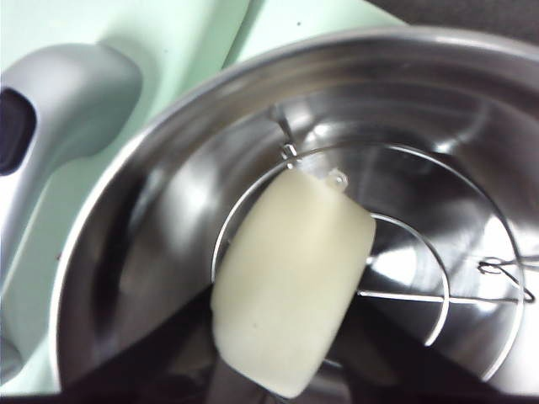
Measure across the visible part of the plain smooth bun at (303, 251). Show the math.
Actual size ≈ 6.0 cm
Edges: (236, 370), (346, 178)
Size in the image = √((346 − 236)² + (370 − 178)²) = 221 px
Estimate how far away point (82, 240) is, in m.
0.09
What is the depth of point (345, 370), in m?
0.10
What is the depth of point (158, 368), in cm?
7.5
